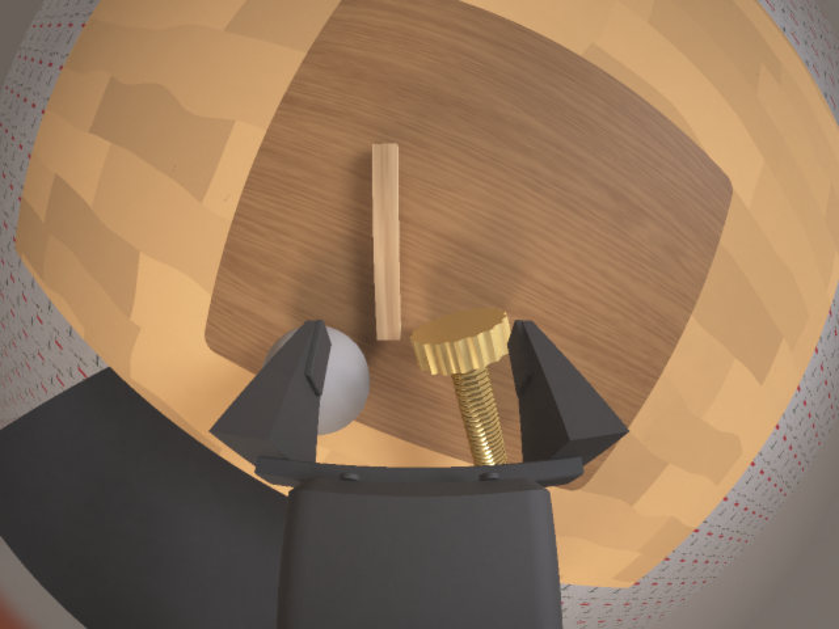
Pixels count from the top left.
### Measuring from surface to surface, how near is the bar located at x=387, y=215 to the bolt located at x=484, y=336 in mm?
11 mm

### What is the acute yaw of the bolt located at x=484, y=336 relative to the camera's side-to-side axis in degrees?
75°

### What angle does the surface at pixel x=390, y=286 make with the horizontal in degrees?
0°

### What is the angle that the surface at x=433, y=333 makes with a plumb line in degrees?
0°

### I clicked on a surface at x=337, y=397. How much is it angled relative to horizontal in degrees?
39°

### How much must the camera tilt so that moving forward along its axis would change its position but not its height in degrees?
76°

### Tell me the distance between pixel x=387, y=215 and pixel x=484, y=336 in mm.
78 mm

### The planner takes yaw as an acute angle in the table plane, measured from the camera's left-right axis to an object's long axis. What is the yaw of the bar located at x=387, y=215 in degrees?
89°

